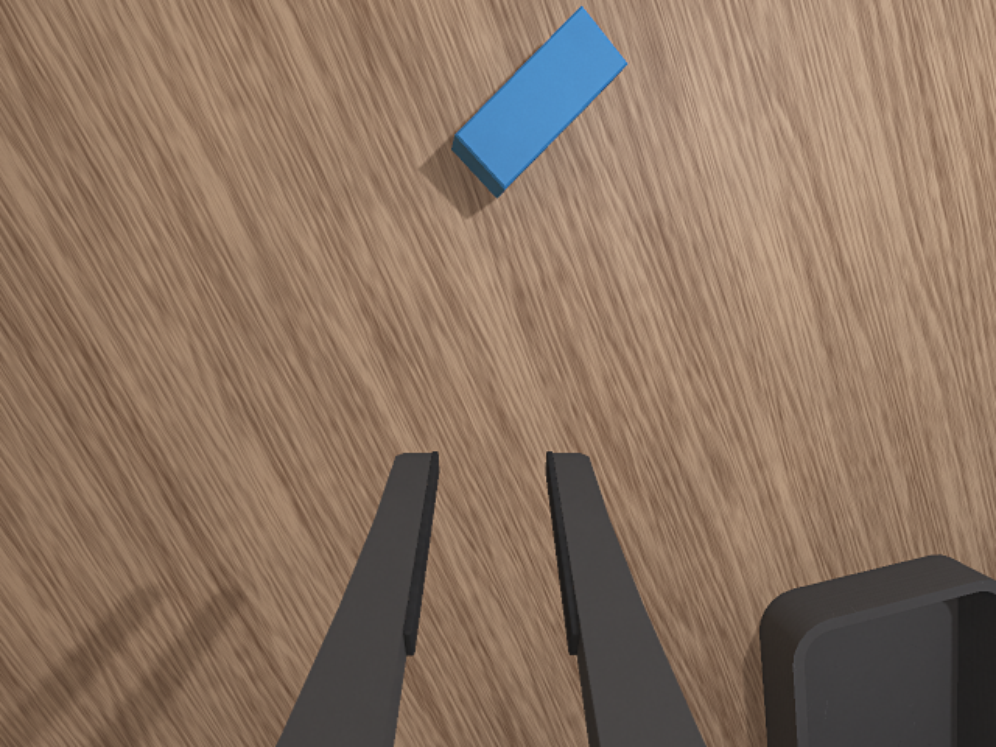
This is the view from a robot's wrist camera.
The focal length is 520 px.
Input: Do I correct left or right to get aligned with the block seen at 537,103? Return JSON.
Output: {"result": "right"}
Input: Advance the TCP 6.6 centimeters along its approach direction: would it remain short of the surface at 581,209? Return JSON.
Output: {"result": true}
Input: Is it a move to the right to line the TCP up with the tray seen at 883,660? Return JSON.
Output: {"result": true}
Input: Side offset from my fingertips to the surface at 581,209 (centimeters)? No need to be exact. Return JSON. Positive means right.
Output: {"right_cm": 4}
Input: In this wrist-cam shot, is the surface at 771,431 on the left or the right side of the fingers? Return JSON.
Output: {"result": "right"}
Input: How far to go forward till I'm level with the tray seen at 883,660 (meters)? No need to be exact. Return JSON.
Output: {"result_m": 0.09}
